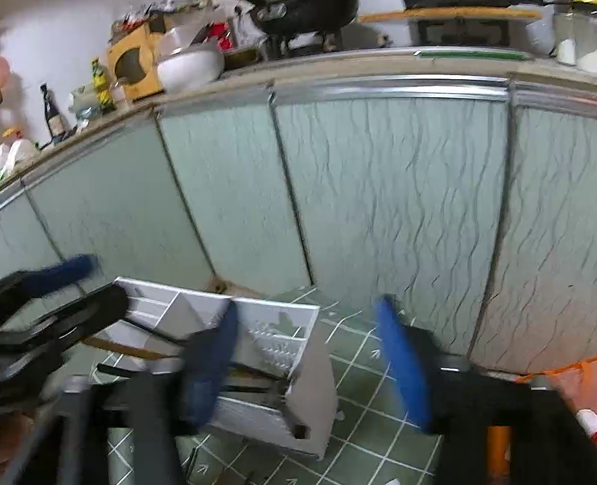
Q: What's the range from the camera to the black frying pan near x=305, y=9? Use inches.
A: 25 in
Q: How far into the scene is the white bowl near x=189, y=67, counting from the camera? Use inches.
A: 27 in
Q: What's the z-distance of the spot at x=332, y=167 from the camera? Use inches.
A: 24 in
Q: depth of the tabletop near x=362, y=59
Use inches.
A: 18 in
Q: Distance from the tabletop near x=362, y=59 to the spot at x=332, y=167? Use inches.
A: 9 in
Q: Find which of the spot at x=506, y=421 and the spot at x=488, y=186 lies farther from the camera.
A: the spot at x=488, y=186
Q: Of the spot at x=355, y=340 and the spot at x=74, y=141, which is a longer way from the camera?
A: the spot at x=74, y=141
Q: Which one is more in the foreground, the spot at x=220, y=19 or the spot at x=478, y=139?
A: the spot at x=478, y=139
